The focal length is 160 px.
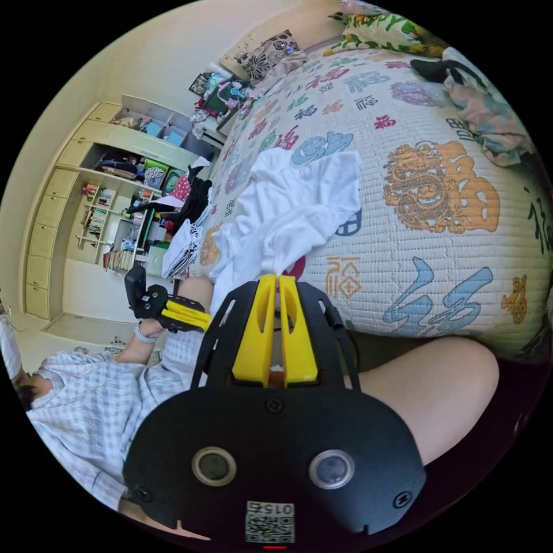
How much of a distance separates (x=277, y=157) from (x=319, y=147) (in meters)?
0.108

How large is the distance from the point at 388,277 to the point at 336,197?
0.150m

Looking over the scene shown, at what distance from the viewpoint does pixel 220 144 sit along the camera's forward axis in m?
1.609

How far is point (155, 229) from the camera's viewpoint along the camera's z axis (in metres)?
1.945

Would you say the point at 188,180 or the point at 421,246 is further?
the point at 188,180

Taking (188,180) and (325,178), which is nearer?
(325,178)

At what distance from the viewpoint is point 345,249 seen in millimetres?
215

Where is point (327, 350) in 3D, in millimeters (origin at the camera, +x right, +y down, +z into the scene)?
(23, 31, 67)

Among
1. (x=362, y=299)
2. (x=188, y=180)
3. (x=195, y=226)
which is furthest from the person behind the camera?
(x=188, y=180)

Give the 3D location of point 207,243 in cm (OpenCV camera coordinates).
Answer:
(-27.4, -14.5, 59.4)

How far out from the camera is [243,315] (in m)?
0.084

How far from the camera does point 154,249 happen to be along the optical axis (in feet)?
5.907

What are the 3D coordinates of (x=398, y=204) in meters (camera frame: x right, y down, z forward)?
(0.162, -0.101, 0.165)

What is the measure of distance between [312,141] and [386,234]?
0.287m

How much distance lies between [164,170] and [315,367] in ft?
9.179

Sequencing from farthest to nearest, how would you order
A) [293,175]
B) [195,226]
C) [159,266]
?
[159,266], [195,226], [293,175]

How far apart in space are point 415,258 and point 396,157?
16.3 centimetres

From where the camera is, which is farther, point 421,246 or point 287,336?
point 421,246

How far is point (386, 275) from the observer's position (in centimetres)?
17.3

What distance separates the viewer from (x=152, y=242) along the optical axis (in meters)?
1.891

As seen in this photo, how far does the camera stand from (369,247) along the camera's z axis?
191mm

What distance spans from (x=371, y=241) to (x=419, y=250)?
0.210ft

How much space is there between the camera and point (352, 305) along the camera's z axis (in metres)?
0.209
